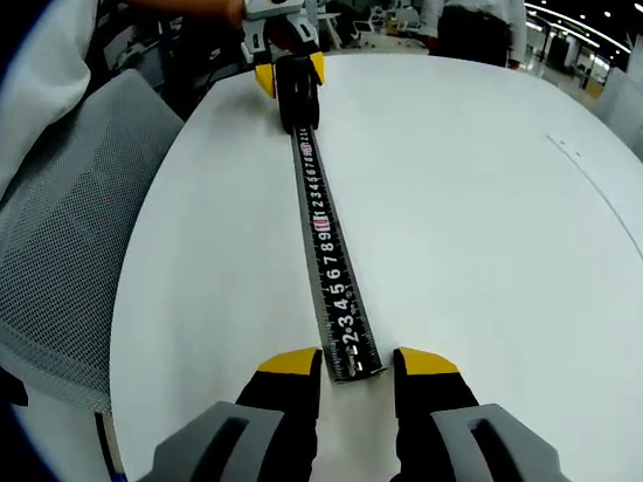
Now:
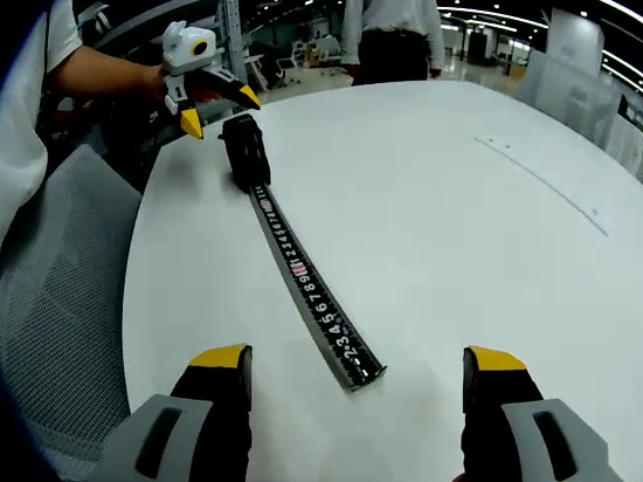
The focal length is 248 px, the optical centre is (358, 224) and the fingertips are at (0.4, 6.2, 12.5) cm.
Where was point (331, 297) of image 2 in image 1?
[348, 265]
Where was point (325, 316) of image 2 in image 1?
[335, 285]
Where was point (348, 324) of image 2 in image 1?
[358, 302]
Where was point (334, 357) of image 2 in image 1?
[330, 338]
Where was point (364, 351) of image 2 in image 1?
[366, 341]
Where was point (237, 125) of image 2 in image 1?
[292, 62]
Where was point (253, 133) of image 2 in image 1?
[307, 73]
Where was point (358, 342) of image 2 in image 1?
[363, 327]
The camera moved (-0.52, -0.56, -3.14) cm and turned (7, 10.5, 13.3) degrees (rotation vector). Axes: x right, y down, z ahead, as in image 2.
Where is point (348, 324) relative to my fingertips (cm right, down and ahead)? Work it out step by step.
Same point in image 1: (358, 302)
Lens distortion: too large to triangulate
Estimated depth: about 15.9 cm
Right of the camera: about -0.6 cm
Down from the camera: about 6.8 cm
Offset = (right, down, depth) - fingertips = (-0.6, 6.8, 15.9) - (0.4, 6.2, 12.5) = (-1.0, 0.6, 3.4) cm
Between the fingers? no
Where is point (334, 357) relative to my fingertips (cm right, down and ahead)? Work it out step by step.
Same point in image 1: (330, 338)
Lens distortion: too large to triangulate
Estimated depth: about 14.3 cm
Right of the camera: about -1.5 cm
Down from the camera: about 8.5 cm
Offset = (right, down, depth) - fingertips = (-1.5, 8.5, 14.3) - (0.4, 6.2, 12.5) = (-1.9, 2.3, 1.8) cm
Between the fingers? no
